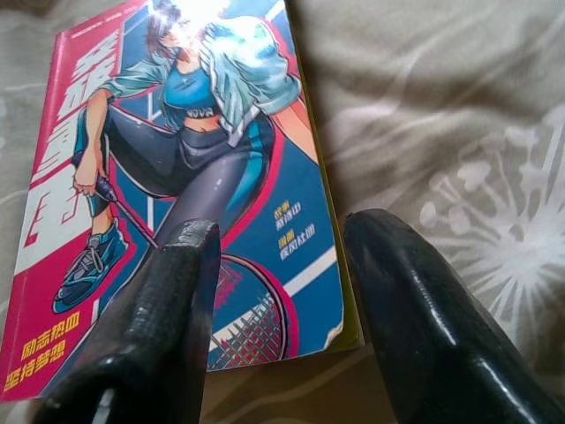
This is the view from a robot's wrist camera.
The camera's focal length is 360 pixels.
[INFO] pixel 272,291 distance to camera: 11.4 centimetres
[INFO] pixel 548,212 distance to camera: 11.1 centimetres
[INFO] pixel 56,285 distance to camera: 14.8 centimetres
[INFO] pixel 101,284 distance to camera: 14.1 centimetres
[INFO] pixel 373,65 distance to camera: 14.8 centimetres
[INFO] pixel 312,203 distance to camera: 11.8 centimetres
